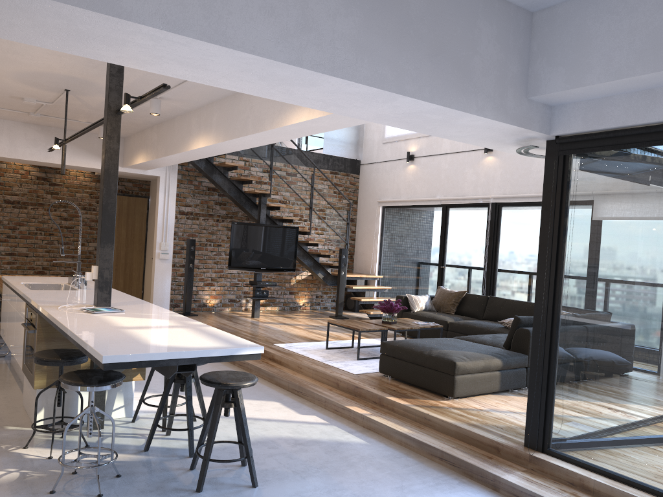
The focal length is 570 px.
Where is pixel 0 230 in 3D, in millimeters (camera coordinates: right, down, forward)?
(-5390, -445, 9362)

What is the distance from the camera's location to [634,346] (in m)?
3.32

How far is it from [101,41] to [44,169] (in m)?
8.27

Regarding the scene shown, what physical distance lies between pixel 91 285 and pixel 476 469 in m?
4.05

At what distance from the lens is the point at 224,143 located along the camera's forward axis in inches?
229

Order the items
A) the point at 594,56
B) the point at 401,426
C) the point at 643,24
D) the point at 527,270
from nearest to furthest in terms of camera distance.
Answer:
the point at 643,24 < the point at 594,56 < the point at 401,426 < the point at 527,270

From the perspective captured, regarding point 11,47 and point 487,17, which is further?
point 11,47

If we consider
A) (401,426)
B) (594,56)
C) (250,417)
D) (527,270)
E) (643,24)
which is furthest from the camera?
(527,270)

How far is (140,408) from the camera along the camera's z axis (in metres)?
4.78

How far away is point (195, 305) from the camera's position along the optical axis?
9.50 m

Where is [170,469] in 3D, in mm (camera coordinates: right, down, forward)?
(-1006, 1328, 3591)

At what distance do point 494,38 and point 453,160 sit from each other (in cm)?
610

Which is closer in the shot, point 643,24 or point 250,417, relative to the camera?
point 643,24

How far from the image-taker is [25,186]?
9.53 metres

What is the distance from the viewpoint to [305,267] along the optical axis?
33.5ft

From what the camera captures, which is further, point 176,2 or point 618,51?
point 618,51

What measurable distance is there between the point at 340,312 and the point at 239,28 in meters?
7.73

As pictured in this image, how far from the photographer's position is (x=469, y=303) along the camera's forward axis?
825cm

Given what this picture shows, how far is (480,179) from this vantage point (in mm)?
8817

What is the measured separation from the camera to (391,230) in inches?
416

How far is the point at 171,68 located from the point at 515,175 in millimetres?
6555

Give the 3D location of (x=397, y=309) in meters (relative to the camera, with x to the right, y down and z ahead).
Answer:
(0.79, 0.62, 6.85)

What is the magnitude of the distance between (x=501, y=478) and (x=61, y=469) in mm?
2584
